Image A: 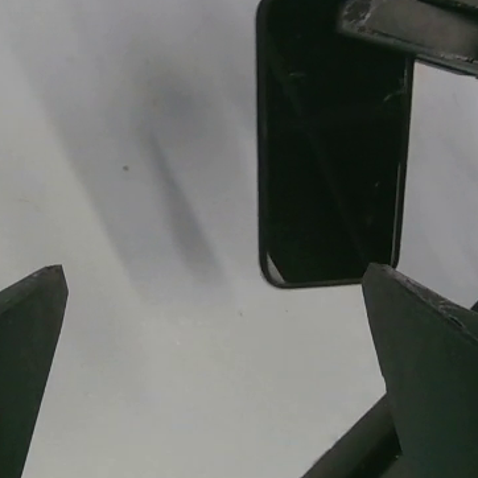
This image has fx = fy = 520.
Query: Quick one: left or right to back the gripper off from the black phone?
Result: left
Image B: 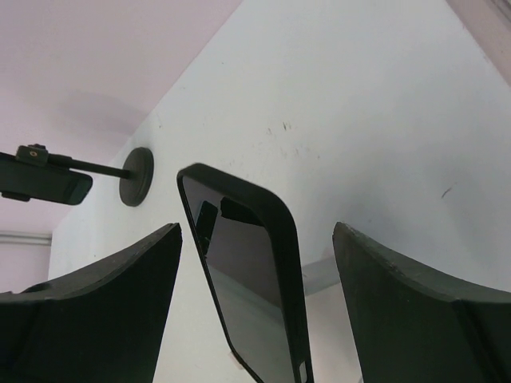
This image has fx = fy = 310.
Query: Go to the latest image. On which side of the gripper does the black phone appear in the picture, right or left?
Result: left
